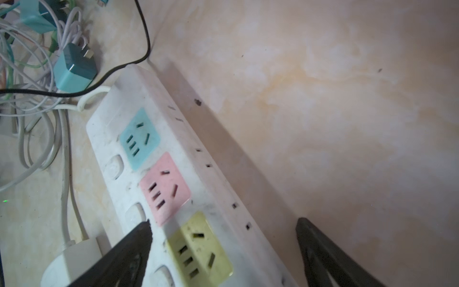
Relative to the teal plug seen at 75,70, is steering to the left a move toward or away from it?
toward
From the camera's view, which of the two is not the rightmost: the small power strip seen at 168,185 or the teal plug seen at 75,70?
the teal plug
Suppose a lens blur is added that grows stronger with distance from the camera. Which of the small power strip seen at 168,185 or the teal plug seen at 75,70 would be less blurred?
the small power strip
Suppose both were swapped for identical balls at the same spots. Which ball would appear tinier, the small power strip seen at 168,185 or the teal plug seen at 75,70?
the teal plug
